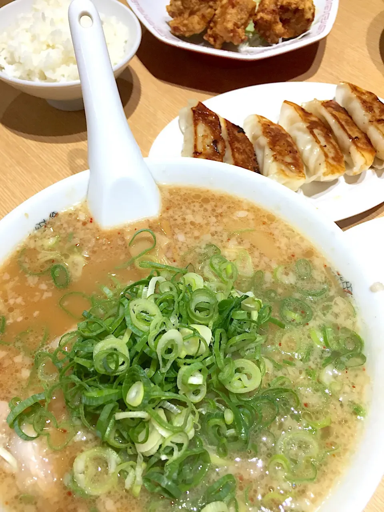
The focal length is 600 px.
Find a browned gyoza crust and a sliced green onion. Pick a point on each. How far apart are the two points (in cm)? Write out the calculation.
Browned gyoza crust: at (323, 141), depth ≈ 41.5 cm
Sliced green onion: at (93, 472), depth ≈ 27.2 cm
Offset in the image plane ≈ 22.3 cm
Depth offset = 41.5 - 27.2 = 14.3 cm
Straight-line distance = sqrt(offset in the image plane^2 + depth offset^2) = sqrt(22.3^2 + 14.3^2) = 26.5 cm
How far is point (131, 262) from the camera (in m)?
0.32
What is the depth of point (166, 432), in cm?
26.6
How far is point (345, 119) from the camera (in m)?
0.43
